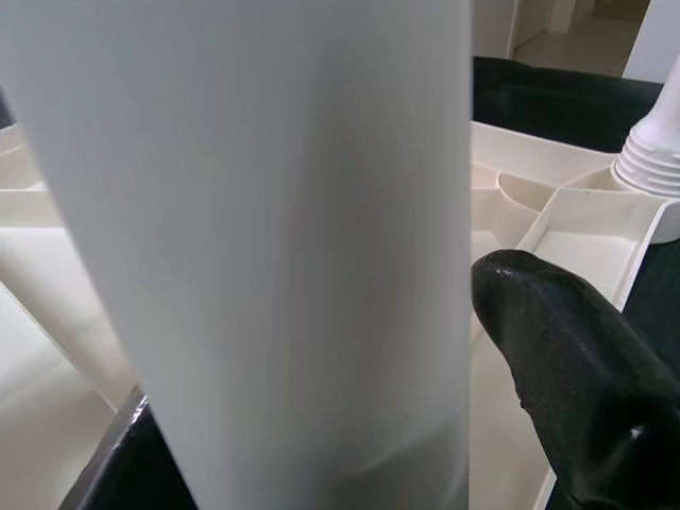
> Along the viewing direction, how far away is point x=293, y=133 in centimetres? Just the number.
4.4
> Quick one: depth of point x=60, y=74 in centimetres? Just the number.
4.6
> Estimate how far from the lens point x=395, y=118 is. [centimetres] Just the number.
4.8
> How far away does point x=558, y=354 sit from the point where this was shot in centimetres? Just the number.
6.5
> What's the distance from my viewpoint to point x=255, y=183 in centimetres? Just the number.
4.6
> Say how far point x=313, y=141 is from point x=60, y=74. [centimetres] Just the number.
2.8
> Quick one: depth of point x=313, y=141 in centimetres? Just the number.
4.5
